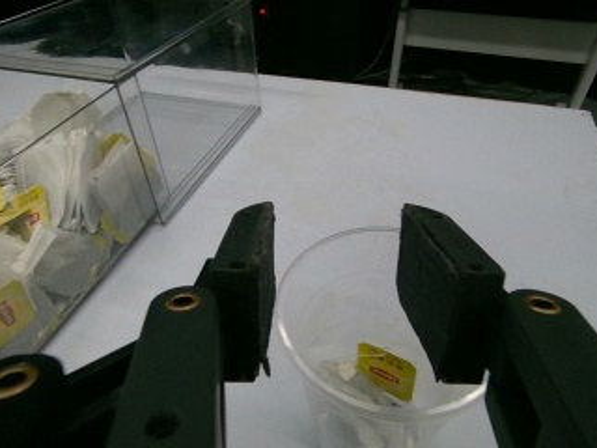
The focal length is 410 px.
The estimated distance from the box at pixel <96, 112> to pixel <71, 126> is 17 millimetres.
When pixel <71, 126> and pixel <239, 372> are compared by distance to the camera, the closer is pixel <239, 372>.
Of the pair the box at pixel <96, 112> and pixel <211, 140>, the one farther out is pixel <211, 140>.
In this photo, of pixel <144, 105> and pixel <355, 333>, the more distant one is pixel <144, 105>.
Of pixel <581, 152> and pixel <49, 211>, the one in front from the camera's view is pixel <49, 211>.
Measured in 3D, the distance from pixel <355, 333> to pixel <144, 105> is 181 millimetres.
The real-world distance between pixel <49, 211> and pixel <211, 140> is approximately 138 millimetres.
